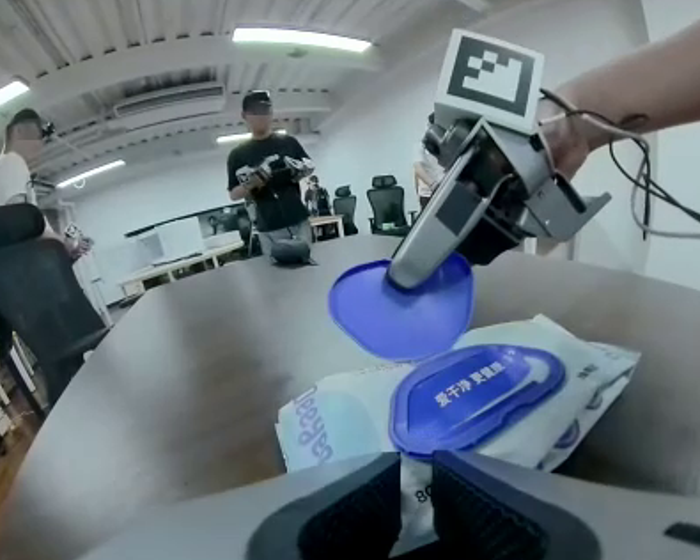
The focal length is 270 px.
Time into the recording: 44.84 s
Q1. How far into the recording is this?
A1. It is 44.84 seconds into the recording.

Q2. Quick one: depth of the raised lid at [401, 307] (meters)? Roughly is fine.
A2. The camera sees the raised lid at [401, 307] at a depth of 0.17 meters.

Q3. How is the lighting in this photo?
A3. The room is brightly lit by long ceiling lights, which leave a soft shine on the table.

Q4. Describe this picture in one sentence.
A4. A hand-held gripper with a square black-and-white marker touches the raised blue lid of a pack of wipes on a dark table, with people and office chairs in the background.

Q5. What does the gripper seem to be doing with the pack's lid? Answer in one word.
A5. Opening

